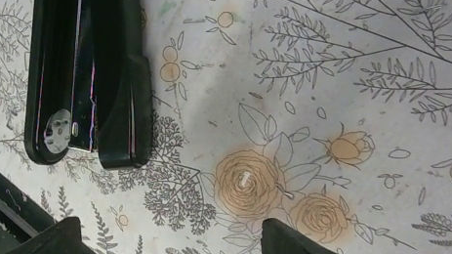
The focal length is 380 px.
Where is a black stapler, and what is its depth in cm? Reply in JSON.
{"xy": [89, 80], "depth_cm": 21.9}
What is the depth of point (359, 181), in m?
0.186
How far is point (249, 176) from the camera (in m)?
0.212
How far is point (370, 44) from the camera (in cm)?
17.2
